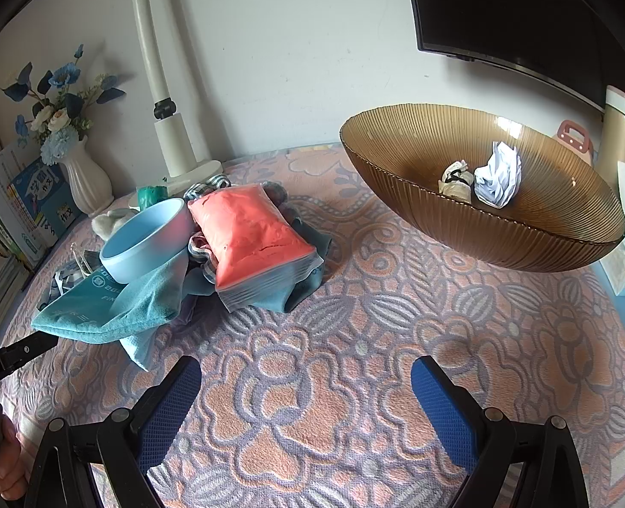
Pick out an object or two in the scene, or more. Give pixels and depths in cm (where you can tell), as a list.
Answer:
- pink packet [250, 238]: 12.4 cm
- amber glass bowl [472, 238]

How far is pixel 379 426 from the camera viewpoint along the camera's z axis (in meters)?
0.104

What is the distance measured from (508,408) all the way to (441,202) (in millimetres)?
114

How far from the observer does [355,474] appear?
87 millimetres

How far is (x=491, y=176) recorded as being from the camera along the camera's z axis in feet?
0.671

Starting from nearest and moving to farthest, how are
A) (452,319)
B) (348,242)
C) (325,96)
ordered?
(452,319) < (348,242) < (325,96)

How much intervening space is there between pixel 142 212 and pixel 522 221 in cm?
33.5

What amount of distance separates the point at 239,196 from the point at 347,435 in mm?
136

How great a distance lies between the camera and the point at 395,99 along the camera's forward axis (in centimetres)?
35.9

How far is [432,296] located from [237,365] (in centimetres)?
12.9

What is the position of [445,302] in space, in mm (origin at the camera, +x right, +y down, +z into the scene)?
(84, 29, 150)

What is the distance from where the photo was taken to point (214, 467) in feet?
0.309

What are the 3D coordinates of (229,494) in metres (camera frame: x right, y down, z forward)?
(-0.040, 0.115, 0.083)

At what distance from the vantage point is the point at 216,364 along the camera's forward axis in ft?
0.471

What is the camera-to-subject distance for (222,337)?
0.516ft

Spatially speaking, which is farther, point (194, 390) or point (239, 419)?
point (239, 419)

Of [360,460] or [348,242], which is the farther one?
[348,242]

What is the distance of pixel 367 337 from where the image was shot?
0.144 m
